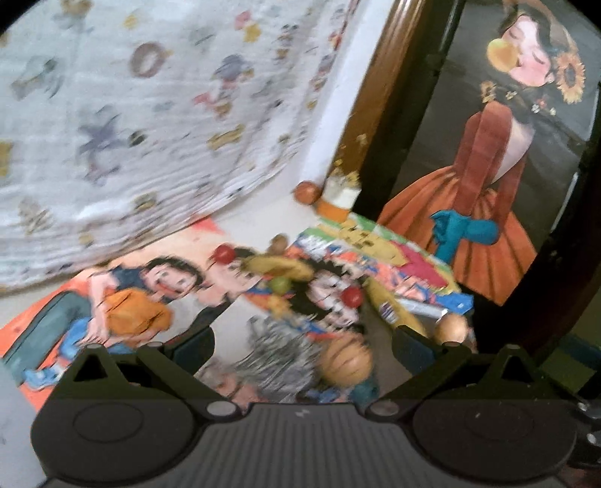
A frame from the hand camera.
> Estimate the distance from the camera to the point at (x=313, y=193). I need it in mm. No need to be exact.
699
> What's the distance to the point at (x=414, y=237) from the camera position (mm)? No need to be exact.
928
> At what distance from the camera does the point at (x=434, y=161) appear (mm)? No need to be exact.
811
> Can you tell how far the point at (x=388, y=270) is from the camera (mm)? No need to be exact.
518
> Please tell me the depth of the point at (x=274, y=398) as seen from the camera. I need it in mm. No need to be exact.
228
